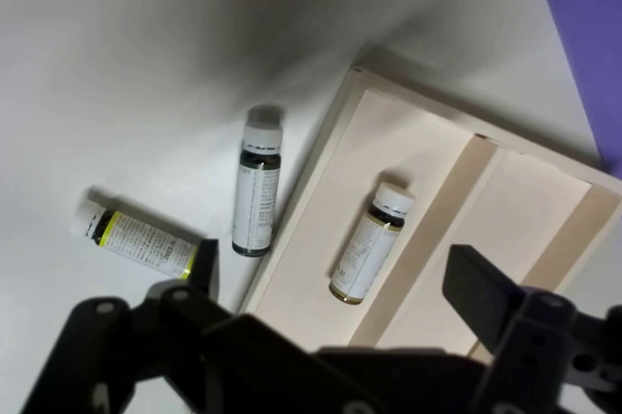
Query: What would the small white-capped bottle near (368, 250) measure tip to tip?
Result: 0.080 meters
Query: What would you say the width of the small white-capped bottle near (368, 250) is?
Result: 0.024 meters
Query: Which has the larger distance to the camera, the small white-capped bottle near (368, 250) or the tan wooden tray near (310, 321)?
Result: the tan wooden tray
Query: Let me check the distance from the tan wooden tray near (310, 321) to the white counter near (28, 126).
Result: 0.220 meters
